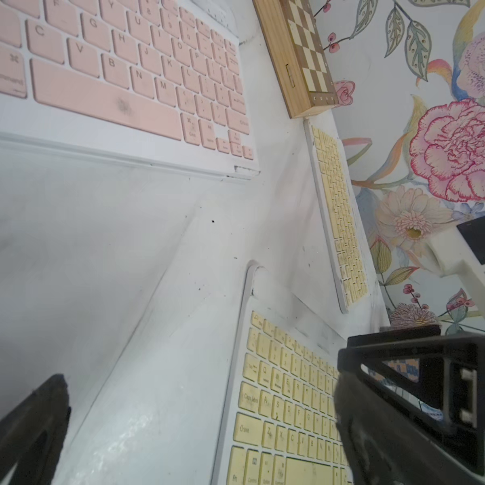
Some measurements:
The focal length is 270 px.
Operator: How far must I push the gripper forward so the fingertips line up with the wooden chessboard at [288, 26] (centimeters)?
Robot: 30.8 centimeters.
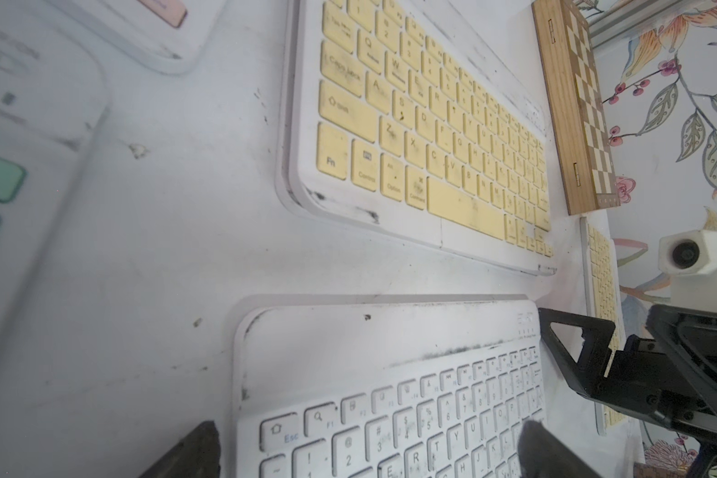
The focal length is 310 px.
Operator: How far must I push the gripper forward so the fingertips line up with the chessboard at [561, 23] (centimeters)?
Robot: 35.9 centimeters.
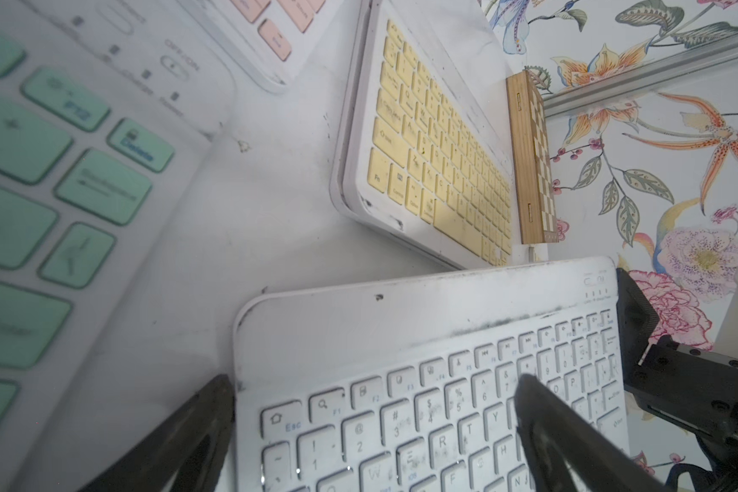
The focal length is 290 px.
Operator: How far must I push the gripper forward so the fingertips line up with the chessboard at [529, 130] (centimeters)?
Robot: 36.9 centimeters.
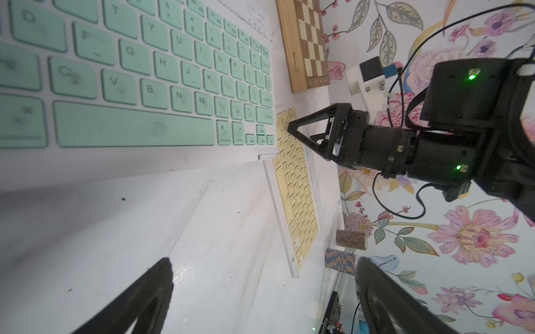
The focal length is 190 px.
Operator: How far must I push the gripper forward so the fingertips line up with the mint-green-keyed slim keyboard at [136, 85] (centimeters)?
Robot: 4.6 centimeters.
